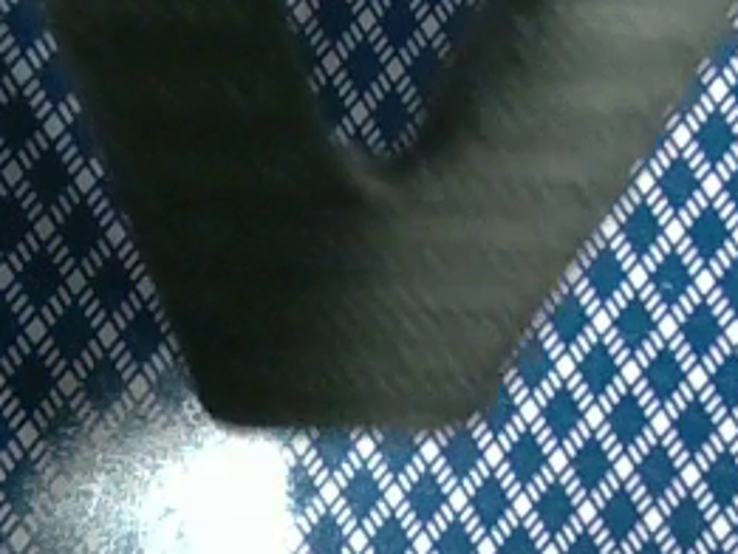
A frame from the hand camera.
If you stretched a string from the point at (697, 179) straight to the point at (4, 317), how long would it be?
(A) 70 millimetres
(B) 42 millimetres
B
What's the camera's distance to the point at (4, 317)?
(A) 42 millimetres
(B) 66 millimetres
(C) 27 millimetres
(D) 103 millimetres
B
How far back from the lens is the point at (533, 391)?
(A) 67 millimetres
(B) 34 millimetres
A
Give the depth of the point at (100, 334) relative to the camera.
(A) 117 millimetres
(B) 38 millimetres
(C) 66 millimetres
C
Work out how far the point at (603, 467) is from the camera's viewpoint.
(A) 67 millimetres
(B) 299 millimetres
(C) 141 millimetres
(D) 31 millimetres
A
